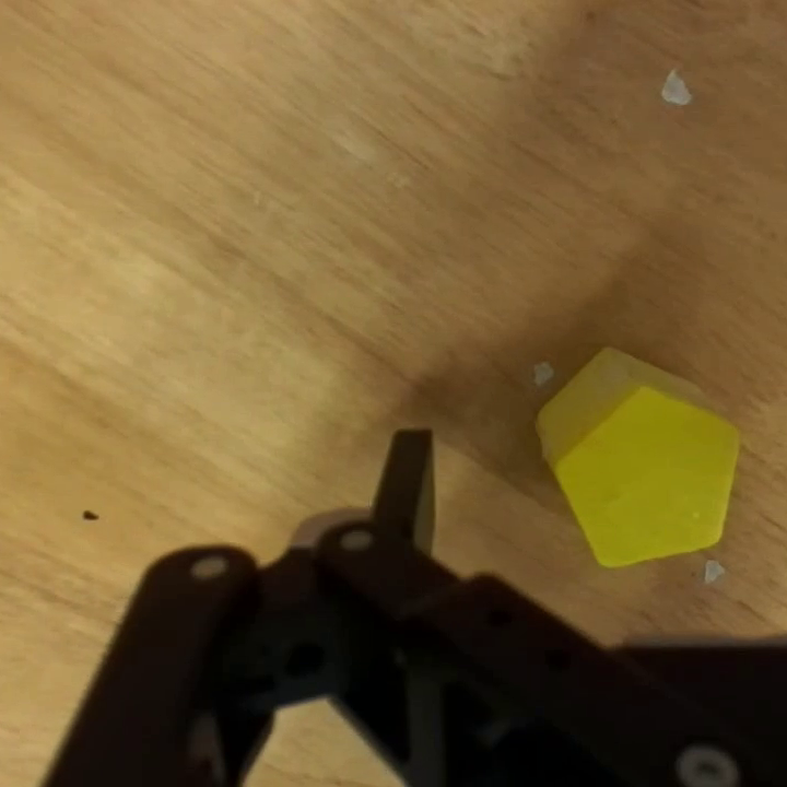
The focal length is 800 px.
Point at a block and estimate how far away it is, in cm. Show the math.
Position in the image: (637, 441)
Edge pixels: (565, 493), (718, 416)
Size in pixels = sqrt((718 - 565)^2 + (493 - 416)^2) = 171 px
Real size: about 3.5 cm
Depth = focal length * real size / size in pixels = 800 * 3.5 / 171 = 16.4 cm
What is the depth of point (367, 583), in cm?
10.4
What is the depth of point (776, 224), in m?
0.192
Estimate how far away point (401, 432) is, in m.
0.151
